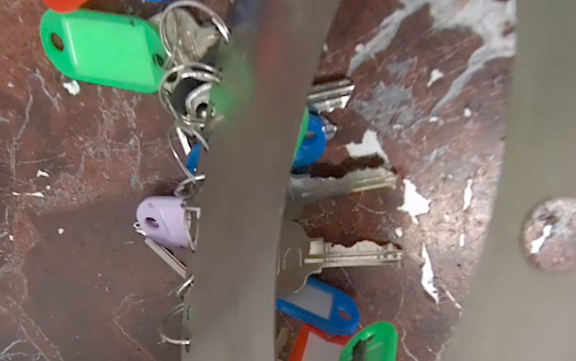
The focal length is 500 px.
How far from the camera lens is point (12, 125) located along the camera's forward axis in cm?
20.2

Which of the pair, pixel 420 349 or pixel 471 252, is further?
pixel 420 349

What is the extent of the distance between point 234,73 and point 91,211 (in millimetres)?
90

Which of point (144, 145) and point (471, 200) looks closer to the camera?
point (471, 200)

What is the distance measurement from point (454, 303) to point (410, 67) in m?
0.08

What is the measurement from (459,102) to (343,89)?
0.112 feet

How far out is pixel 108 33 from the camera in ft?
0.55

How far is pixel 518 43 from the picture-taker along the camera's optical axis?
143 mm

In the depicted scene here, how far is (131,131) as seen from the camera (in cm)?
18.9

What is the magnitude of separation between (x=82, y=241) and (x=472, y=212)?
0.16 m

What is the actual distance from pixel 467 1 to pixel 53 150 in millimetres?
155

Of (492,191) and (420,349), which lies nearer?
(492,191)

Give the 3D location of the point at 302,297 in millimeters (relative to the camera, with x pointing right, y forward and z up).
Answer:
(5, 178, -41)

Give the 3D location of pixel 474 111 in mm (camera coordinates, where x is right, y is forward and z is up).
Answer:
(54, 156, 17)

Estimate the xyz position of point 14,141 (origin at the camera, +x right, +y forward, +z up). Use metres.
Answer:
(-0.112, 0.205, 0.014)

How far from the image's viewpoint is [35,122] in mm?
199

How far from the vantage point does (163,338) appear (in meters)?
0.23

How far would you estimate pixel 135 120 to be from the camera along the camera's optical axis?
186 mm

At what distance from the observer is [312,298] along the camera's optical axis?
17.9cm

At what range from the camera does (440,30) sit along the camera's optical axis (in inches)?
5.90

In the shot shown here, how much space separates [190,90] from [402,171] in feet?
0.24
